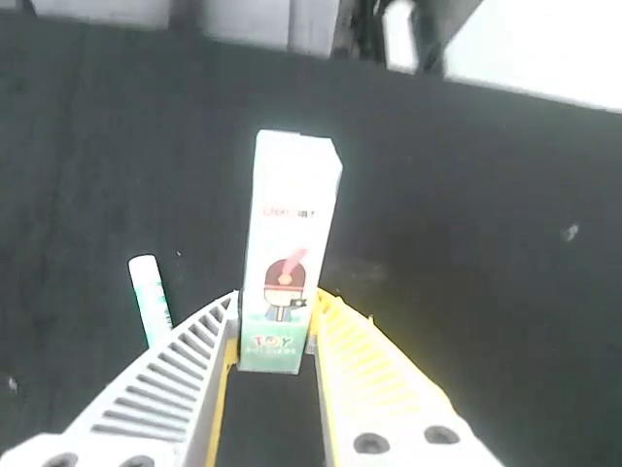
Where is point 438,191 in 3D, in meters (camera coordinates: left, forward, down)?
(-0.144, 0.457, -0.038)

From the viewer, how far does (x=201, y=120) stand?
0.42 meters

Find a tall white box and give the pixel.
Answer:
(290, 233)

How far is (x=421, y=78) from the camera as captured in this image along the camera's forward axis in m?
0.51

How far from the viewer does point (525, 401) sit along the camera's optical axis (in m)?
0.39

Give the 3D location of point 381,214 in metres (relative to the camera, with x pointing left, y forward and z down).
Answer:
(-0.080, 0.432, -0.013)

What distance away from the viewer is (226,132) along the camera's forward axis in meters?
0.43

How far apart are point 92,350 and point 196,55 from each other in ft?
0.97

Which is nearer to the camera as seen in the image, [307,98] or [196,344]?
[196,344]

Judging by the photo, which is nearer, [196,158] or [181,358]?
[181,358]

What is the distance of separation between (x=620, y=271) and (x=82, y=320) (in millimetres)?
528

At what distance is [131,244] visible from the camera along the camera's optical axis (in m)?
0.37

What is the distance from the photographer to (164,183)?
394 mm

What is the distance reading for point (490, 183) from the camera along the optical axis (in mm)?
477

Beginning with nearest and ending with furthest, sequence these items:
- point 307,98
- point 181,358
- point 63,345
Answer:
point 181,358
point 63,345
point 307,98

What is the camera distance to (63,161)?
0.38 metres

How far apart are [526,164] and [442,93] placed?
0.12m

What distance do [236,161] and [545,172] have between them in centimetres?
34.7
